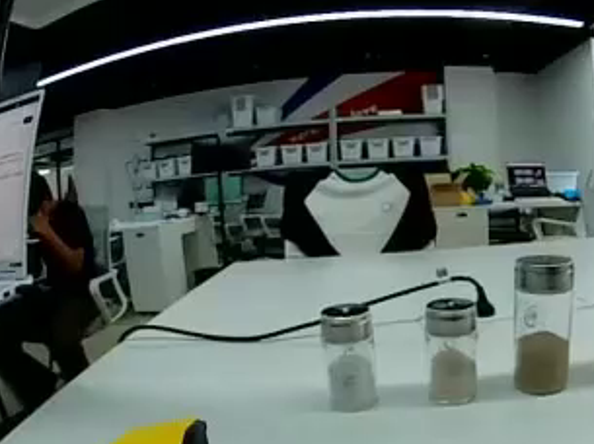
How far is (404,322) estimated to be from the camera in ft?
1.770

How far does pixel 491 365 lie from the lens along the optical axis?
0.367 meters

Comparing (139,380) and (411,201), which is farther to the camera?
(411,201)

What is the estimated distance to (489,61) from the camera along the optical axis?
464.3cm

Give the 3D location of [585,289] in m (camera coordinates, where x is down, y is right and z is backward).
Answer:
(0.113, 0.477, -0.556)

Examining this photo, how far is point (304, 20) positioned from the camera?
3541 mm

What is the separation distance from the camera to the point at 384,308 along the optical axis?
609 mm

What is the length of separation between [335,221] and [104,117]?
18.166 ft

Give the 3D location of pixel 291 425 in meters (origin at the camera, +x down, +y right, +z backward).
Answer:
(0.169, -0.013, -0.317)

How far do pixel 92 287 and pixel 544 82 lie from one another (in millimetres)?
5361

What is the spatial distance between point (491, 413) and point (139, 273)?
3262mm

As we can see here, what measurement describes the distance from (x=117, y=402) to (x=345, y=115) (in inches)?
197.94

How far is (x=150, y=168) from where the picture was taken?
5526mm

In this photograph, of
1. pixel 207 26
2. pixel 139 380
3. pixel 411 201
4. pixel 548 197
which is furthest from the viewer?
pixel 207 26

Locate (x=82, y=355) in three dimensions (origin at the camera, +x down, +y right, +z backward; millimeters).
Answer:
(535, -972, -1545)

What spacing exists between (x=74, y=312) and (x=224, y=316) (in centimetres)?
129.1

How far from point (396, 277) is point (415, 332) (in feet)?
1.056

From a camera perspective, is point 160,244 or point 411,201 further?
point 160,244

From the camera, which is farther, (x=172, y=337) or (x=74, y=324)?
(x=74, y=324)

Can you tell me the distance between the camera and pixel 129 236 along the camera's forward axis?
3.176 meters

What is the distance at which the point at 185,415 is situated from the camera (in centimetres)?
34.5

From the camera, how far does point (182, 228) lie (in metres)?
3.556

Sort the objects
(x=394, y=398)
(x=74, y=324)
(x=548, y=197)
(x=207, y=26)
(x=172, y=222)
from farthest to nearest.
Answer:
(x=207, y=26) > (x=172, y=222) > (x=548, y=197) > (x=74, y=324) > (x=394, y=398)
